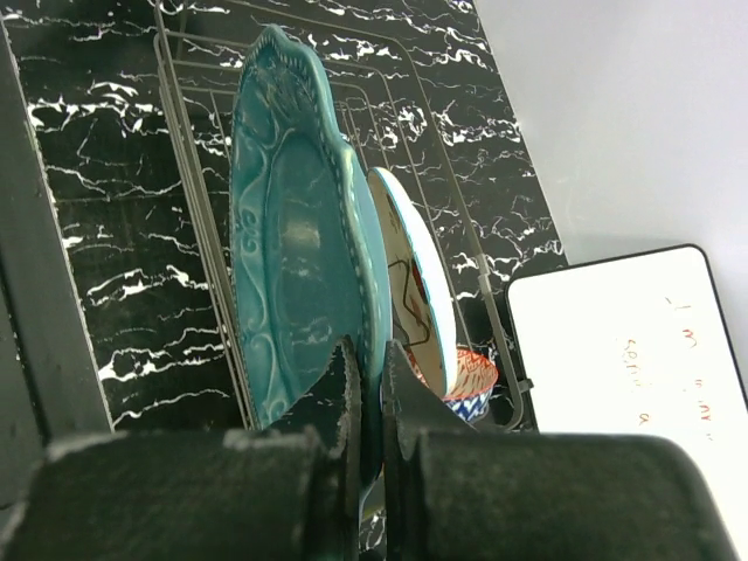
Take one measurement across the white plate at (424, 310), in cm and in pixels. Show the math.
True size ≈ 17.1 cm
Opposite edges: (390, 172), (445, 394)
Size in the image = √((445 - 390)² + (394 - 172)²) = 229 px
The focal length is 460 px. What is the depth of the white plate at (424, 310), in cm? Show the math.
Distance from the camera = focal length · true size / size in the image = 460 · 17.1 / 229 = 34.3 cm
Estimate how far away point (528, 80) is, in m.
0.78
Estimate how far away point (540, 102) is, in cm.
76.7
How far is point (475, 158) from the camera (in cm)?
69.8
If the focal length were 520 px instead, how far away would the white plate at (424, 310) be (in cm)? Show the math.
Distance from the camera = focal length · true size / size in the image = 520 · 17.1 / 229 = 38.8 cm
